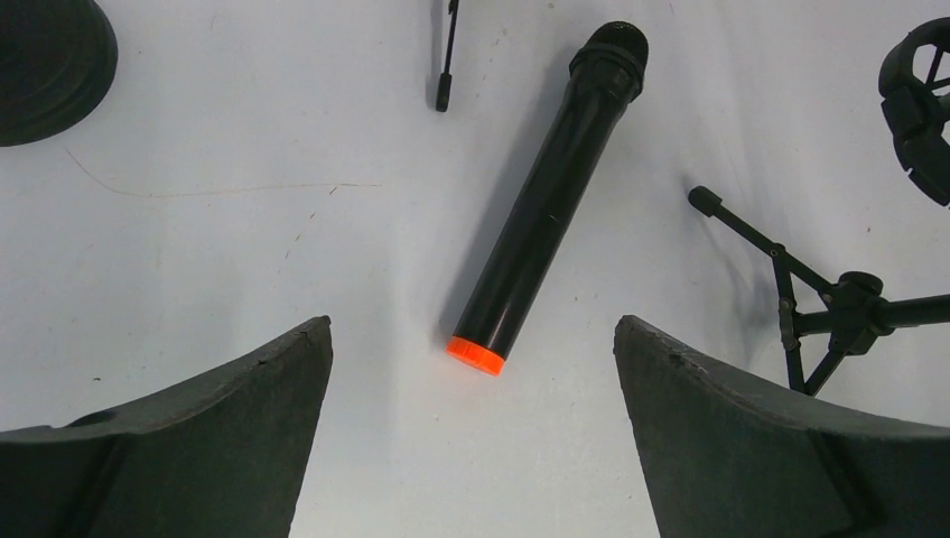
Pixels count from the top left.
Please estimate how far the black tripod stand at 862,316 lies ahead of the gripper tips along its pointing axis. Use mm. Approximately 73 mm.
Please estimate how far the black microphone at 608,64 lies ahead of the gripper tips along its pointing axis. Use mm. Approximately 210 mm.
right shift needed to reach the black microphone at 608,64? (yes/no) Yes.
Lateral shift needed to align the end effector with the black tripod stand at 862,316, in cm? It's 22.1 cm to the right.
